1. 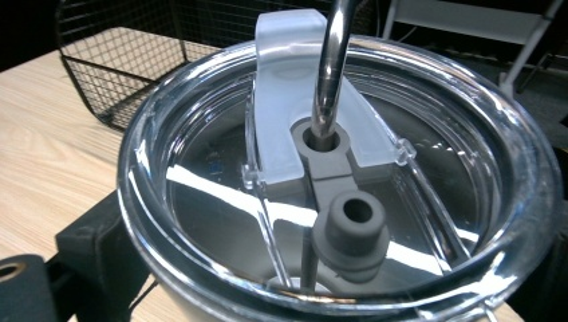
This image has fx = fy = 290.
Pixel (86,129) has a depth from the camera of 44.6 centimeters.
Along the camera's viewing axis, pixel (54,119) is 46.4 centimeters out.
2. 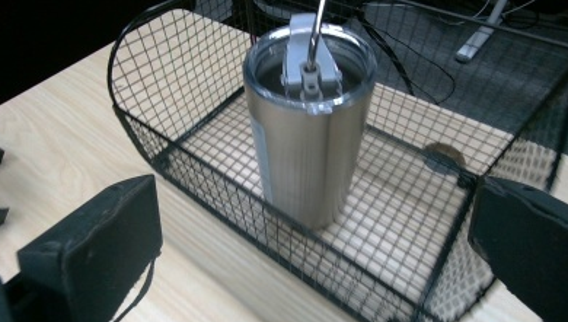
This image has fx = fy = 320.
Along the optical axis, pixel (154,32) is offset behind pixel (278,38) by 33.1 centimeters.
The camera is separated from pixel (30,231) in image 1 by 31.4 centimeters.
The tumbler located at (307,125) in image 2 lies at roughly 20.4 centimeters from the camera.
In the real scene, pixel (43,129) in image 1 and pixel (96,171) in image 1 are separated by 15.2 centimeters, point to point.
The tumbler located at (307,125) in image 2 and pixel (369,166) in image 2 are 18.9 centimeters apart.
